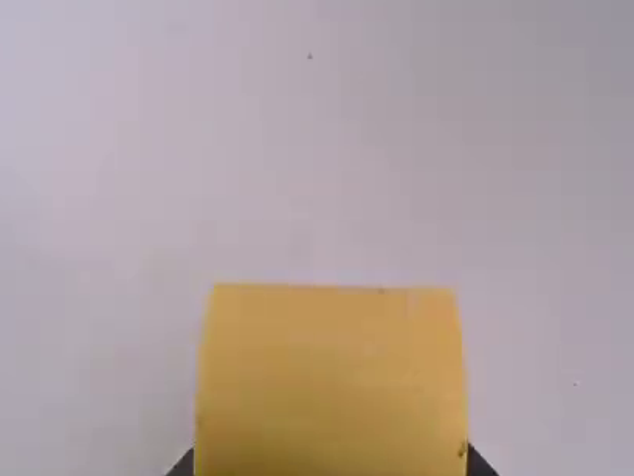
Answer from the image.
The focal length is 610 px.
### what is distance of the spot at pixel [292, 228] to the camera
roughly 219 mm

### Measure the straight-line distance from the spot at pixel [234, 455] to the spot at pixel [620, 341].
roughly 193 mm

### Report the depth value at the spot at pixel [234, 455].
roughly 68 mm

